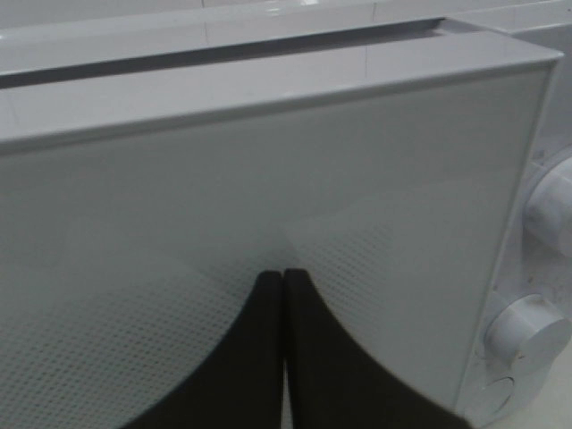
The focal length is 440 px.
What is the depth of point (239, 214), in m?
0.11
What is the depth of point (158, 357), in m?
0.12
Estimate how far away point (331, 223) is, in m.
0.12
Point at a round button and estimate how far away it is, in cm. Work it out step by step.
Pixel: (529, 334)
Endpoints: (504, 362), (554, 306)
Size in the image = √((554 − 504)² + (362 − 306)²) = 75 px
Physical size ≈ 3.1 cm
Distance from the camera = focal length × physical size ÷ size in the image = 440 × 3.1 ÷ 75 = 18.2 cm
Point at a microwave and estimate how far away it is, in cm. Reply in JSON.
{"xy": [264, 200], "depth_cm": 10.9}
